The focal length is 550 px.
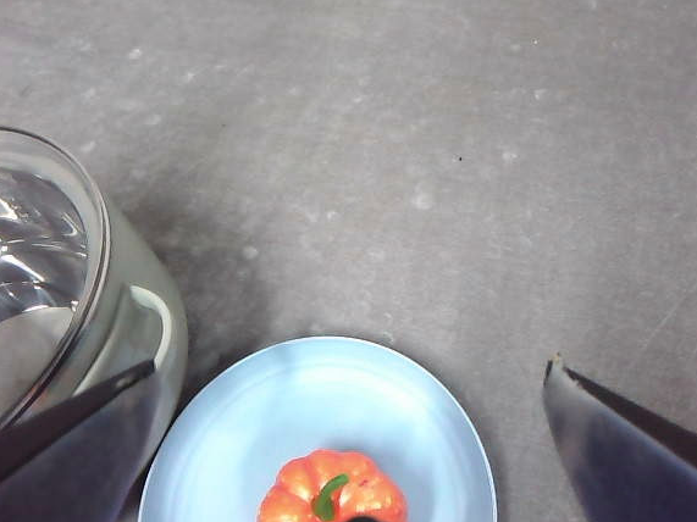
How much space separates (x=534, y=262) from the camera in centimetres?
40.8

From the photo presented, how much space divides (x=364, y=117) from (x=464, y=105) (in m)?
0.093

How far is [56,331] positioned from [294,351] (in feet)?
0.587

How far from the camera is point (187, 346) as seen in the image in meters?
0.392

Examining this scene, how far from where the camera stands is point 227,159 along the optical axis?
50.1cm

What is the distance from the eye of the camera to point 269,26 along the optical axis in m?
0.610

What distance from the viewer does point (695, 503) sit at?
0.081 metres

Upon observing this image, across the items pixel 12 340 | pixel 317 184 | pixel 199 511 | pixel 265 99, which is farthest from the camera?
pixel 265 99

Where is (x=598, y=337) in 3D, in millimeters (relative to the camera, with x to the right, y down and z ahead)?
(169, 52, 371)

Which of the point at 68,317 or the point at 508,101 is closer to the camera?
the point at 68,317

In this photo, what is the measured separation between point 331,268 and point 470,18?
1.102 feet

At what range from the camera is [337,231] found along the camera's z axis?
1.454 feet

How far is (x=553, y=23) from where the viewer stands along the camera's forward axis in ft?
1.846

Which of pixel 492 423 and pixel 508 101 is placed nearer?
pixel 492 423

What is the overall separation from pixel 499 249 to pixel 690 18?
0.348m

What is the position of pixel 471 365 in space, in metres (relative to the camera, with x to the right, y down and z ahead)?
(0.083, 0.071, 0.370)

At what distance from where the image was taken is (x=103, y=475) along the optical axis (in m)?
0.101

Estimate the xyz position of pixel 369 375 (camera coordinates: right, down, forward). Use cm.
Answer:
(1.4, 7.5, 36.0)

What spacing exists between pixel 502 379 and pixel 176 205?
0.988 feet

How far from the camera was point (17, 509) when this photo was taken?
0.259 ft

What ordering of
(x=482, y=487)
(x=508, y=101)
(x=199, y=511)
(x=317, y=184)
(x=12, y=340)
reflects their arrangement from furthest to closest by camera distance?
(x=508, y=101) > (x=317, y=184) > (x=12, y=340) > (x=199, y=511) > (x=482, y=487)
